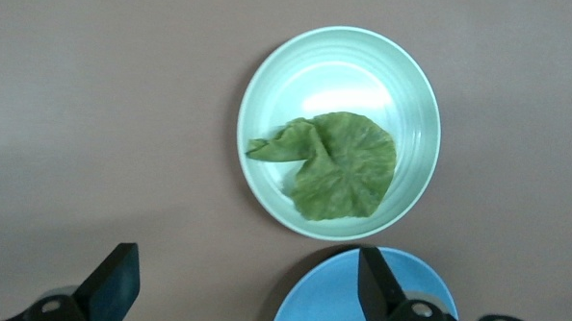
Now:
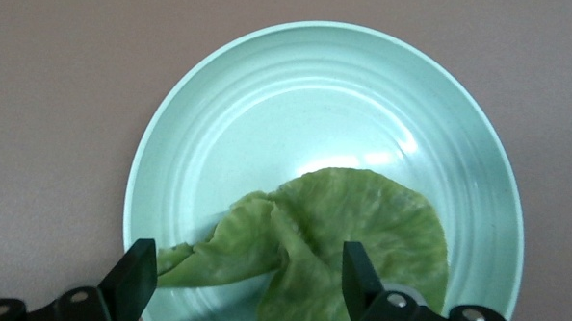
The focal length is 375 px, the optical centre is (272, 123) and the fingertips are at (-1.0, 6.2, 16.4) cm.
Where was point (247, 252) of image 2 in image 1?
[293, 148]
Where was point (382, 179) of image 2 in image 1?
[370, 122]
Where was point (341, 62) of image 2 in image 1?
[361, 51]
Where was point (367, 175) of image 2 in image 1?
[363, 118]
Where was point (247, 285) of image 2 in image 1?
[290, 164]
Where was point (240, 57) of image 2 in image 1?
[306, 40]
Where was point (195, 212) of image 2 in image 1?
[269, 123]
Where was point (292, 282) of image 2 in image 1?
[315, 165]
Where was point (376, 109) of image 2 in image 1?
[374, 80]
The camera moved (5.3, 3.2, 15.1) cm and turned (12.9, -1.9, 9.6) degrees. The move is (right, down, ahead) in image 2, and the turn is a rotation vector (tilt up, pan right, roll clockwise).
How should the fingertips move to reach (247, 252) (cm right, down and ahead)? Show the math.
Match in image 1: (293, 148)
Lens distortion: small
Corrected for the turn = (293, 148) rotated by (-12.9, 1.9, -9.6) degrees = (318, 230)
Disparity in x = 318 - 247 = 71 px
Pixels from centre = 318 - 272 = 46 px
Depth = (focal length × move right - pixels from centre × move ahead) / disparity = (375 × 5.3 - 46 × 15.1) / 71 = (1987.5 - 694.6) / 71 = 1292.9 / 71 = 18.2 cm
Right of the camera = (x - centre x) × depth / focal length = (247 - 272) × 18.2 / 375 = -1.2 cm
Down from the camera = (y - centre y) × depth / focal length = (252 - 123) × 18.2 / 375 = 6.3 cm
Offset = (right, down, depth) - fingertips = (-1.2, 6.3, 18.2) - (-1.0, 6.2, 16.4) = (-0.2, 0.1, 1.8) cm
Between the fingers? no
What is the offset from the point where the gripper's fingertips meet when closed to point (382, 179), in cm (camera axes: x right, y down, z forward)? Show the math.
Match in image 1: (370, 122)
Lens distortion: small, but there's too little parallax to triangulate reliably
Depth ≈ 20.1 cm
Right of the camera = (x - centre x) × depth / focal length = (382 - 272) × 20.1 / 375 = 5.9 cm
Down from the camera = (y - centre y) × depth / focal length = (179 - 123) × 20.1 / 375 = 3.0 cm
Offset = (right, down, depth) - fingertips = (5.9, 3.0, 20.1) - (-1.0, 6.2, 16.4) = (6.9, -3.2, 3.7) cm
Between the fingers? no
